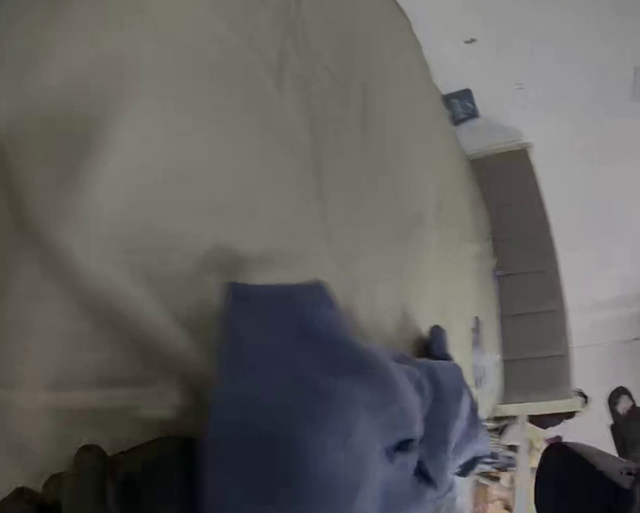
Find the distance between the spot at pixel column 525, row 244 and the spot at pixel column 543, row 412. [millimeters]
639 millimeters
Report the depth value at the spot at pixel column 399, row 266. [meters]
0.286 meters
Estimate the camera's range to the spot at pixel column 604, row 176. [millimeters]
1181 millimeters
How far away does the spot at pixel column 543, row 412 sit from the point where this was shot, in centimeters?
71.1 centimeters
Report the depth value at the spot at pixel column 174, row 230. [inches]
4.1 inches
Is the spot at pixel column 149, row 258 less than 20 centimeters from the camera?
Yes
